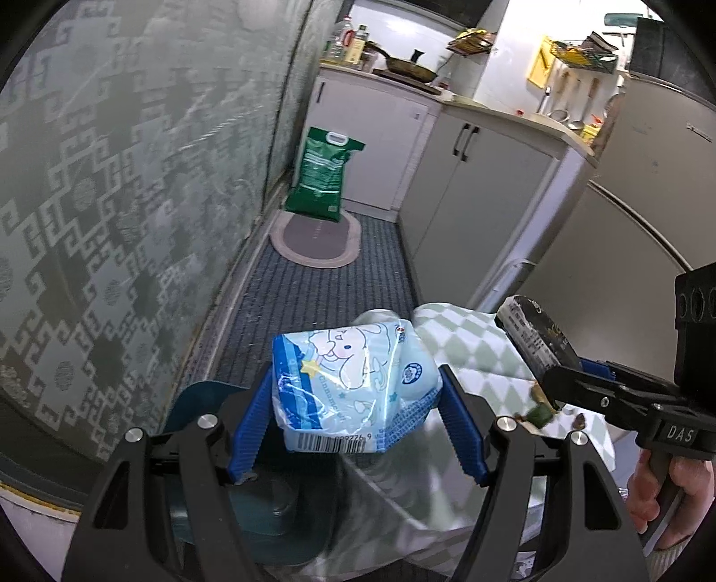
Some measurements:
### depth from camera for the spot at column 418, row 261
101.9 centimeters.

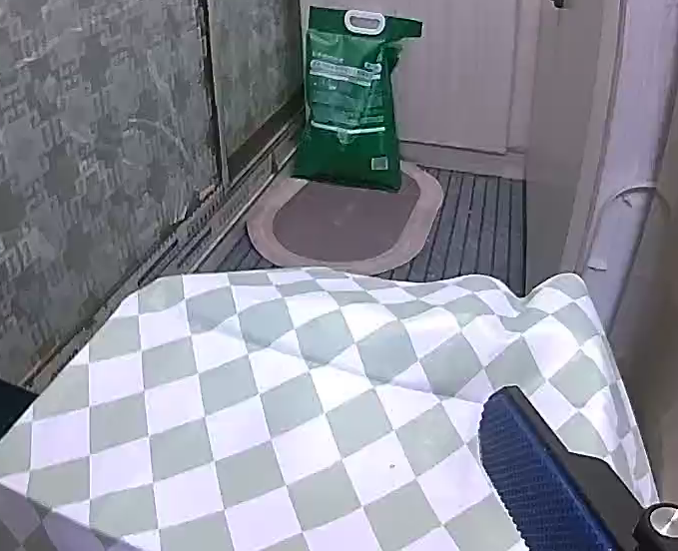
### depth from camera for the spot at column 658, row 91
50.8 centimeters.

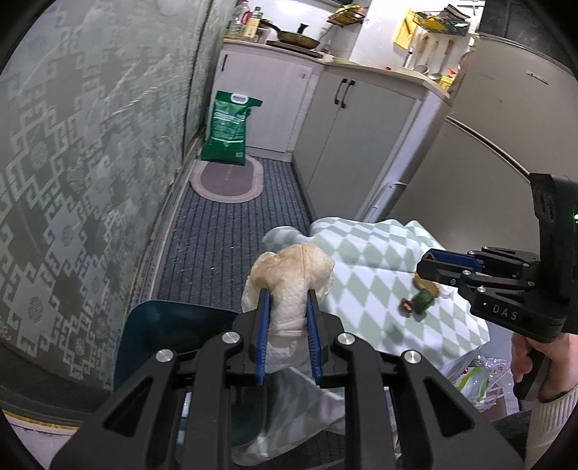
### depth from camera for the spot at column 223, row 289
65.1 centimeters.

